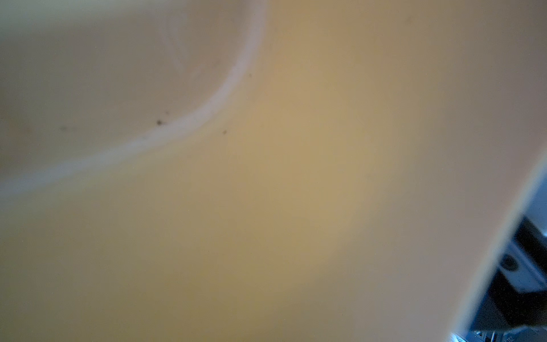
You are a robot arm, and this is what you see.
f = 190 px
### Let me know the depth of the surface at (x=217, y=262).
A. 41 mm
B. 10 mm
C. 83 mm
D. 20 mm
A

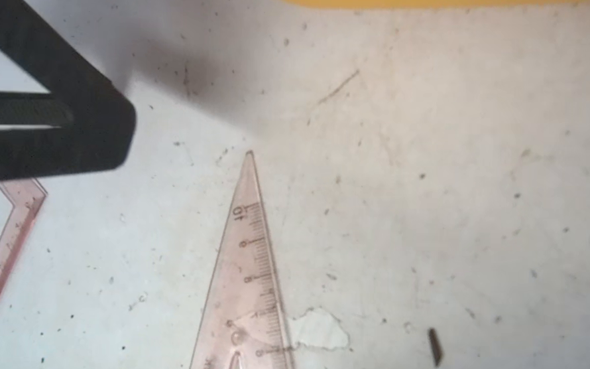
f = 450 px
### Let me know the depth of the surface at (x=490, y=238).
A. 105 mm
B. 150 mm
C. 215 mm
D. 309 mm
A

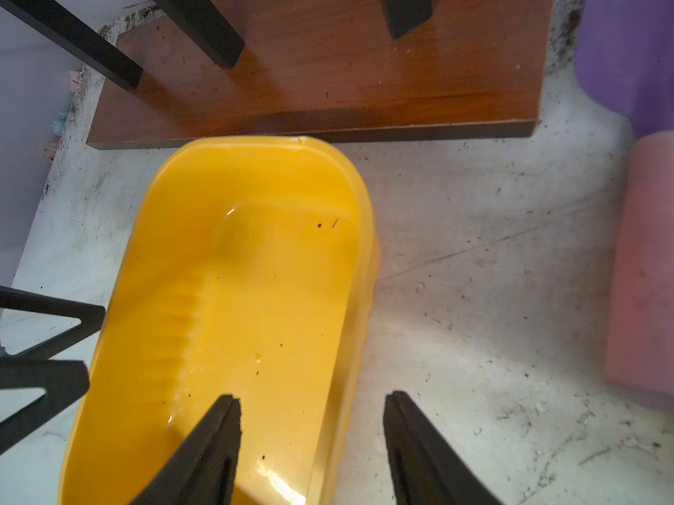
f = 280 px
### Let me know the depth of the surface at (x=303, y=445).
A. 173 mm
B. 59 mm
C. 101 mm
A

